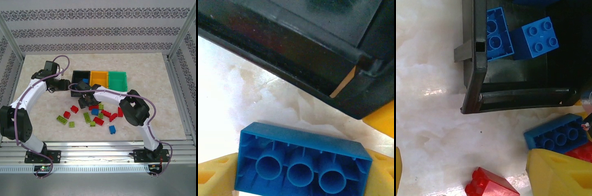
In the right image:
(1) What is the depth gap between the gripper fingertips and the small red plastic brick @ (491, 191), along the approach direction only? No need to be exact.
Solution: 7 cm
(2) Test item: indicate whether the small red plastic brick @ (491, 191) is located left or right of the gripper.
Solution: Right
